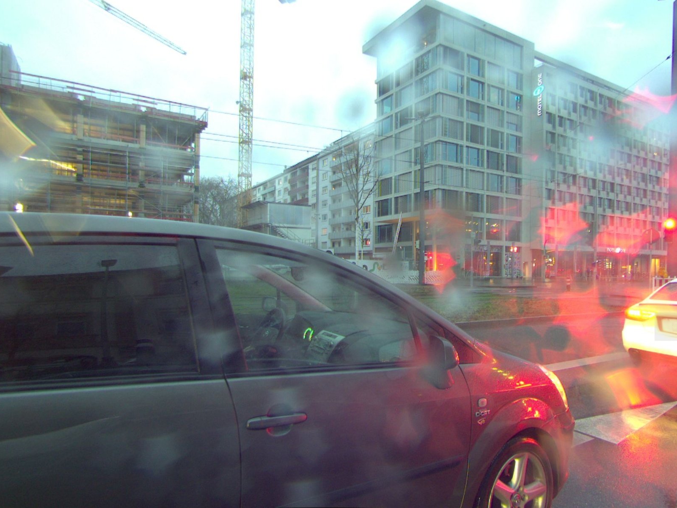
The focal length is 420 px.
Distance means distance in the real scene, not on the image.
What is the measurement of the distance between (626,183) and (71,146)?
87.2 meters

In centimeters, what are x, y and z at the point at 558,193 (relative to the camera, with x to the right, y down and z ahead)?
(3474, -920, 6708)

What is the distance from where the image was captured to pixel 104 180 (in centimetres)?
3940

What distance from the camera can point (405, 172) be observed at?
61.1 meters

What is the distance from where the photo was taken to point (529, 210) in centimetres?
6522

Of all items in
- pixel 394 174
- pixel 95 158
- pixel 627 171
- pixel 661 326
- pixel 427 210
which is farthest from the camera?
pixel 627 171

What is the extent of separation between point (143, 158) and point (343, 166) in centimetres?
3970

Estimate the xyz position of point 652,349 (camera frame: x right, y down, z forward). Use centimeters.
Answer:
(399, 117, 544)

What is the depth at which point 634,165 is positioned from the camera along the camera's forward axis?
79.5 m

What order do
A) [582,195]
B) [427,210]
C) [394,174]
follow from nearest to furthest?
[427,210], [394,174], [582,195]

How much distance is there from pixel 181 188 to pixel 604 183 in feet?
228

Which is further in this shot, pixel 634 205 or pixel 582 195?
pixel 634 205

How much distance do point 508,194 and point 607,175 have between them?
24.6 meters

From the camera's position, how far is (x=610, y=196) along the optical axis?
7474 centimetres

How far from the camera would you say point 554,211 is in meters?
66.3

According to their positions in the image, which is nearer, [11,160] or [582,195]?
[11,160]

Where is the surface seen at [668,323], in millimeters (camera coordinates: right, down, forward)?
(4160, 843, 5388)

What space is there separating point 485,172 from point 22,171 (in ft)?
181

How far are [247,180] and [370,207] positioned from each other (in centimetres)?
2292

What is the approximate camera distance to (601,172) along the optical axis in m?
73.7

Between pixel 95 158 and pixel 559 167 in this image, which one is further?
pixel 559 167

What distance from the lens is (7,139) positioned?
35.6m

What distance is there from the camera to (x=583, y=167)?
70.2 m
